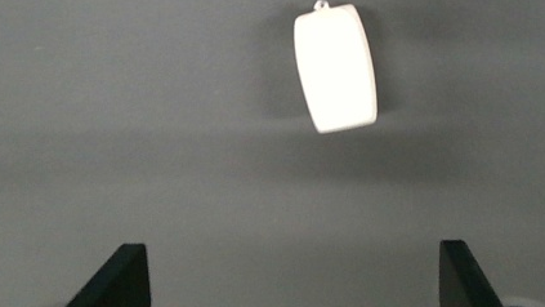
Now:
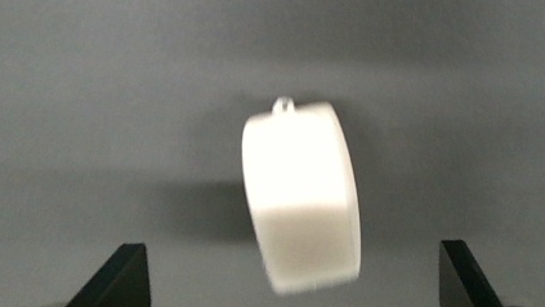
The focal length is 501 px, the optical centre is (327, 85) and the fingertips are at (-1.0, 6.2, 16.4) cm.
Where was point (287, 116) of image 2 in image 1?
[324, 11]
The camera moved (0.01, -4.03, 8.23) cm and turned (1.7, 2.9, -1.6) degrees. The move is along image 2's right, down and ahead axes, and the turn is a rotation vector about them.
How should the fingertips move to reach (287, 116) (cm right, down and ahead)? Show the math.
Same point in image 1: (324, 11)
Lens distortion: small
Corrected for the turn = (324, 11) rotated by (-1.7, -2.9, 1.6) degrees = (301, 26)
Disparity in y = 26 - 116 = -90 px
Pixels from centre = 26 - 85 = -59 px
Depth = (focal length * move down - pixels from centre * move ahead) / disparity = (501 * (-4.03) - (-59) * 8.23) / (-90) = (-2019.03 - (-485.57)) / (-90) = -1533.46 / (-90) = 17.0 cm
Right of the camera = (x - centre x) * depth / focal length = (287 - 327) * 17.0 / 501 = -1.4 cm
Down from the camera = (y - centre y) * depth / focal length = (116 - 85) * 17.0 / 501 = 1.1 cm
Offset = (right, down, depth) - fingertips = (-1.4, 1.1, 17.0) - (-1.0, 6.2, 16.4) = (-0.4, -5.1, 0.6) cm
Would closing now pinch that exact spot? no
